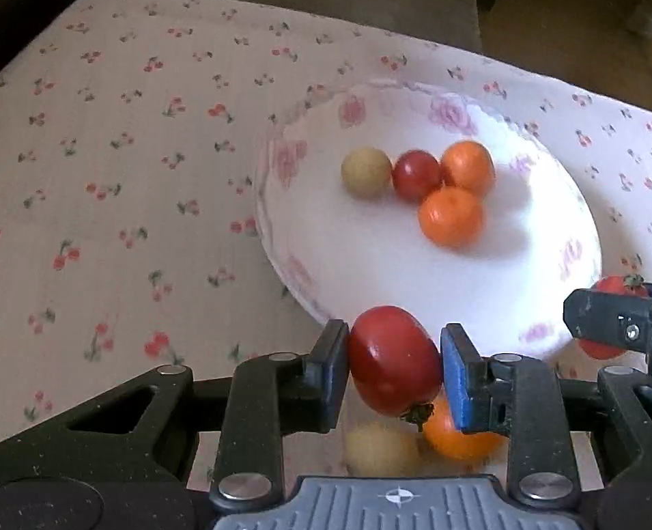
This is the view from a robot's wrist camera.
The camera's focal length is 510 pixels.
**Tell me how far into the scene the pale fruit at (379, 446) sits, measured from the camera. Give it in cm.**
Roughly 19 cm

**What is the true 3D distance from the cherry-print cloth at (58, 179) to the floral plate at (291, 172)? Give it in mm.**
Roughly 129 mm

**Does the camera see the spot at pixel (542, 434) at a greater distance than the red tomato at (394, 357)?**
No

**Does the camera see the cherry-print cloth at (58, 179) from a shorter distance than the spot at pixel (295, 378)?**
No

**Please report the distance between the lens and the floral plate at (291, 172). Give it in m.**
Roughly 0.26 m

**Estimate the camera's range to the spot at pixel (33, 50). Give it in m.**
Roughly 0.30 m

